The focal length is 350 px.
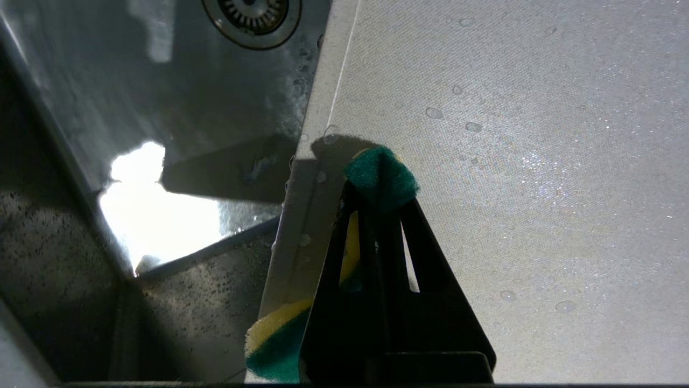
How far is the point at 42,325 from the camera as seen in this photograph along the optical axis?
0.217 meters

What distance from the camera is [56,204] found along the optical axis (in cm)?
30.4

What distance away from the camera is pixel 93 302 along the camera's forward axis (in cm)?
29.9

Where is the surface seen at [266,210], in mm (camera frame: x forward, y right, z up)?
(449, -101, -16)

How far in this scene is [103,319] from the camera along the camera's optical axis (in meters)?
0.306

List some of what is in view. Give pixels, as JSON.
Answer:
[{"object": "sink drain", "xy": [252, 15]}]

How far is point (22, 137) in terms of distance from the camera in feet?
0.954

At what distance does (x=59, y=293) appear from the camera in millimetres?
249

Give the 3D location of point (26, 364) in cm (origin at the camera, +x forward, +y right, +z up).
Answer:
(18.9, -17.2, -8.9)

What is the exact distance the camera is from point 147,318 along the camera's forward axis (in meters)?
0.350

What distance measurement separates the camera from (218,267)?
0.409m
